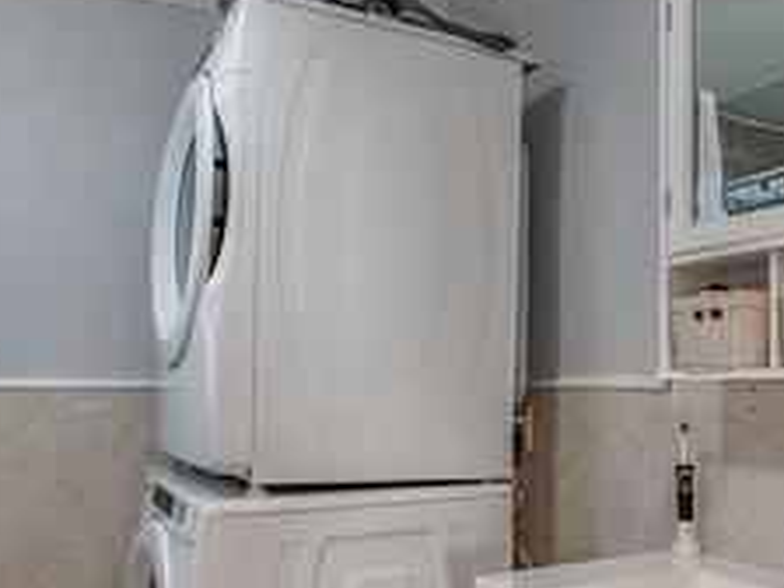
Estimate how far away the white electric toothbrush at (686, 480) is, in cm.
146.7
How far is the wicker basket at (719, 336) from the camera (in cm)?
123.7
